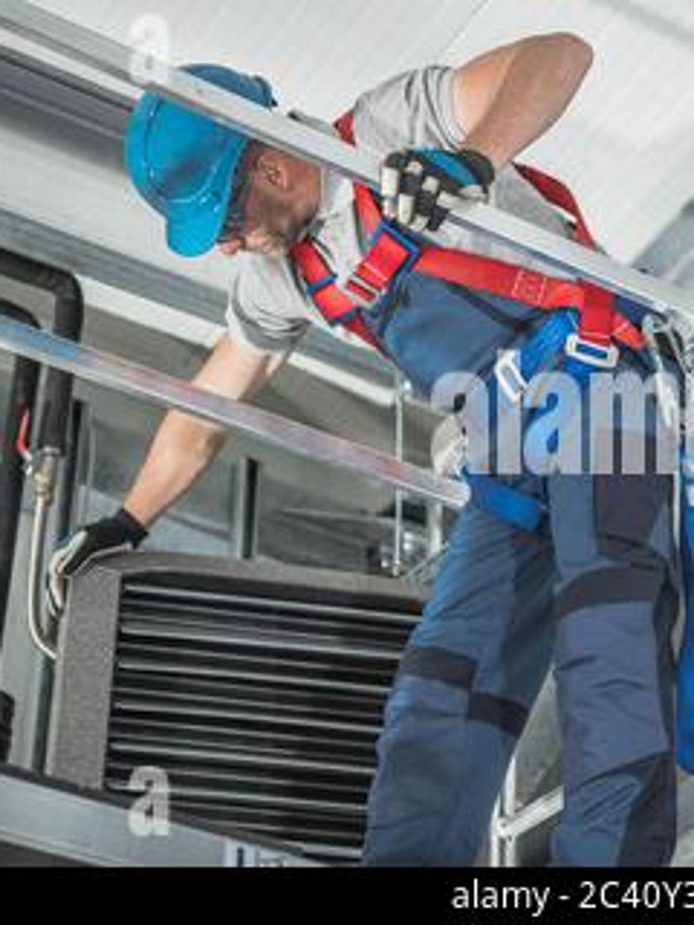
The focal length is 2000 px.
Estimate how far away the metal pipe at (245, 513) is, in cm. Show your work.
Edges: (249, 456), (243, 559)
Actual span ≈ 26.9 cm
Apparent span = √((249 − 243)² + (559 − 456)²) = 103 px
Distance from the camera = focal length × actual span ÷ apparent span = 2000 × 26.9 ÷ 103 = 522.3 cm
